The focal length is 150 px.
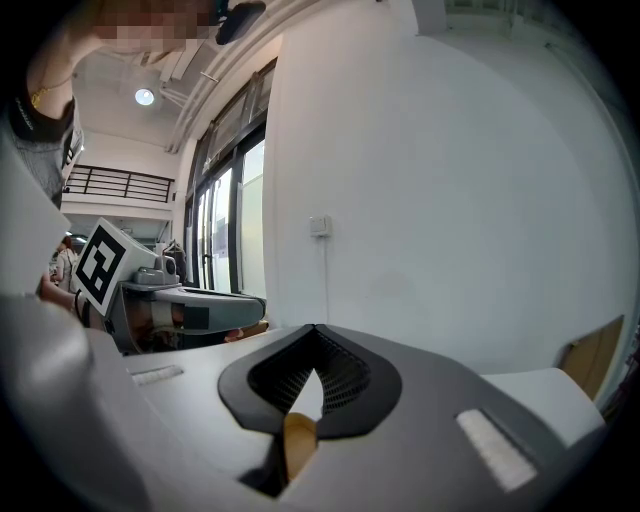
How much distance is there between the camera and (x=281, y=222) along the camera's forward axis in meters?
0.738

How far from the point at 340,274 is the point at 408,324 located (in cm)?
30.6

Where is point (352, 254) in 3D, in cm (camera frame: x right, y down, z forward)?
(12.7, 0.6, 55.8)

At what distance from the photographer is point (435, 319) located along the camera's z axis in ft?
1.301

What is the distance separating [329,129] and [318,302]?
31.28 inches

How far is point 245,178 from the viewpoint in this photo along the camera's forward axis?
5.186 feet

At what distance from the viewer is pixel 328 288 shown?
610 millimetres

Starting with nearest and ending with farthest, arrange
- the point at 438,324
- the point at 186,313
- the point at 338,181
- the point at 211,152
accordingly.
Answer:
the point at 186,313 < the point at 438,324 < the point at 338,181 < the point at 211,152

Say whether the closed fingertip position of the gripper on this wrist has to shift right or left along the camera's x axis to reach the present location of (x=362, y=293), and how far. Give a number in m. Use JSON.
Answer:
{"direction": "right", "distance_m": 0.169}

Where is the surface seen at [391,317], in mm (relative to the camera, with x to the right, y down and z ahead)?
(255, 226, 477)

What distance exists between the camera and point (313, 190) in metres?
0.643

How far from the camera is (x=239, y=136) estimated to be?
1486 millimetres

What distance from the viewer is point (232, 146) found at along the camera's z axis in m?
1.564

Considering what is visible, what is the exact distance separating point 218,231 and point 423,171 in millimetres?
2212

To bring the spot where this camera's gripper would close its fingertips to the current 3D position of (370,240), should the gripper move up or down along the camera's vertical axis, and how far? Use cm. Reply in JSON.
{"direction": "up", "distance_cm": 9.8}

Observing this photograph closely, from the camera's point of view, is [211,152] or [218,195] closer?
[218,195]

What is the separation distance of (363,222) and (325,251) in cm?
19.1

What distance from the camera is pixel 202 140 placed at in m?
2.760

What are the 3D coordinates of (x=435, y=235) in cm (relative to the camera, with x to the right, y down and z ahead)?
(36.8, -5.5, 40.6)

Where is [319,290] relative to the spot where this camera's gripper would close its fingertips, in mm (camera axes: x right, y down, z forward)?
(11, 107, 524)

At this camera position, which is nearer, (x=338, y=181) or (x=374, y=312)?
(x=374, y=312)

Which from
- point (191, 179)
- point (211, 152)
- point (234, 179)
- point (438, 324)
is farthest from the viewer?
point (191, 179)

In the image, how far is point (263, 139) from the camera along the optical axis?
4.717ft

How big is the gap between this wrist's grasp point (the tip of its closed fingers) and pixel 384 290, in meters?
0.460

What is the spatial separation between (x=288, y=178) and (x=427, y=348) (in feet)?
3.062

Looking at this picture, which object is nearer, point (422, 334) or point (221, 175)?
point (422, 334)

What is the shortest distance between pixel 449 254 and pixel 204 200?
10.218 feet
